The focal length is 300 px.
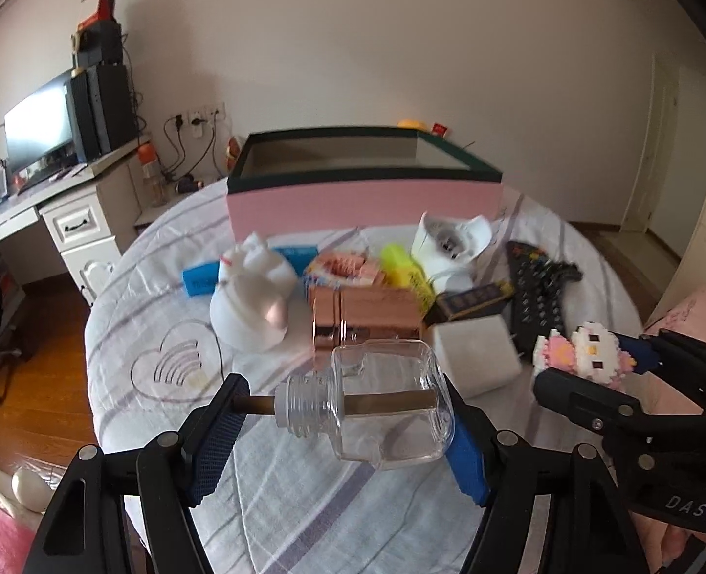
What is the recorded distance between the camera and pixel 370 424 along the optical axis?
86mm

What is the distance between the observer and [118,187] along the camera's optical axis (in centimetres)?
78.3

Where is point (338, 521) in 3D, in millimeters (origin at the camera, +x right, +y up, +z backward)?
(-5, -96, -96)

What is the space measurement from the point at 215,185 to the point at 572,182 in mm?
2391

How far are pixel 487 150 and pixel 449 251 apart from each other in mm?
1633

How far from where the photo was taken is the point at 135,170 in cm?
88.3

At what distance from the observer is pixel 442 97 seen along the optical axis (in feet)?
4.089

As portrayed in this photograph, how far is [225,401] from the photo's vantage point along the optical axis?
0.289 ft

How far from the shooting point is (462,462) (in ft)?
0.246

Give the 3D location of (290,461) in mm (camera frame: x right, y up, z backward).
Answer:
(-27, -78, -116)

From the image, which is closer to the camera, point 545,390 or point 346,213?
point 545,390

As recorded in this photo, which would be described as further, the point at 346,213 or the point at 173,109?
the point at 173,109

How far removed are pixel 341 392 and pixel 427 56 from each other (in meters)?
1.564

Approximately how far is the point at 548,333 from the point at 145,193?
1.302m

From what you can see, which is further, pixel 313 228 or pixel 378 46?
pixel 378 46

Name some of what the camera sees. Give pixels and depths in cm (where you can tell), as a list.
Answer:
- white rectangular adapter (474, 354): 13.9 cm
- round bench (293, 516): 9.7 cm
- white cup-like shell (450, 246): 21.4 cm
- clear plastic bottle (386, 408)
- copper-coloured cylinder (366, 315): 13.9 cm
- blue bar (202, 279): 20.0 cm

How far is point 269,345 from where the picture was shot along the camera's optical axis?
0.518 feet

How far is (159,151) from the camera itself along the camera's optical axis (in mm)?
1068
